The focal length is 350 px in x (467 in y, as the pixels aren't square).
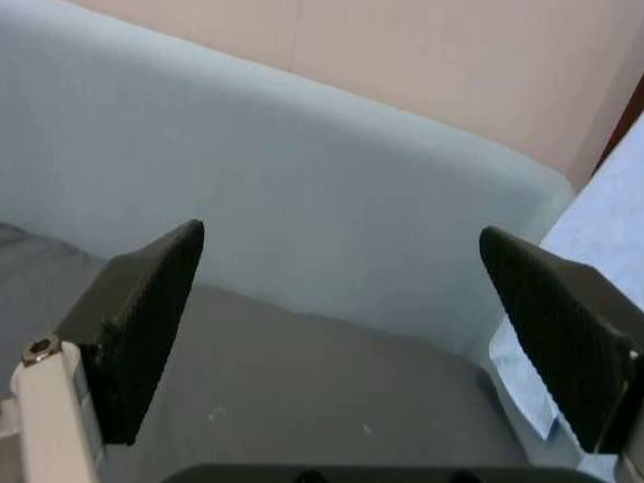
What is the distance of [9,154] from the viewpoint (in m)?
0.708

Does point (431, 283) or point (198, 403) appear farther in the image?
point (431, 283)

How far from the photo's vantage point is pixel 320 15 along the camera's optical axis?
72.6 centimetres

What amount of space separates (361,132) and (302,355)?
1.172 ft

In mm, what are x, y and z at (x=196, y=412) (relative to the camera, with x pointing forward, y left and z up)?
(540, 196, -200)

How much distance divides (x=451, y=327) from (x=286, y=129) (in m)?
0.538

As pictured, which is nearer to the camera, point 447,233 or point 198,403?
point 198,403

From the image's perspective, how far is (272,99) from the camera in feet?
2.243

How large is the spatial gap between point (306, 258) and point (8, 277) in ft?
1.900

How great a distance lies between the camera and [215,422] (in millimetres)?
542

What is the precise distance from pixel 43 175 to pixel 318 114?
1.948 ft

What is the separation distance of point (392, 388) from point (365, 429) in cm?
12.0

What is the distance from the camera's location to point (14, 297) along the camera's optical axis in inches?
23.80

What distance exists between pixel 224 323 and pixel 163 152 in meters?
0.294

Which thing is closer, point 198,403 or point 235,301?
point 198,403

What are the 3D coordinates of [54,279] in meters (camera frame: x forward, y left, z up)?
(0.680, 0.532, -0.057)

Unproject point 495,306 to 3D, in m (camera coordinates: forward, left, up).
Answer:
(0.850, -0.414, -0.117)

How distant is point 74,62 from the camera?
649 mm

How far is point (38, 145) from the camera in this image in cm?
70.4

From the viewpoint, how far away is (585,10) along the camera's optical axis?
723 millimetres

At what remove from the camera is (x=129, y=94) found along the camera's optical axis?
0.676 meters
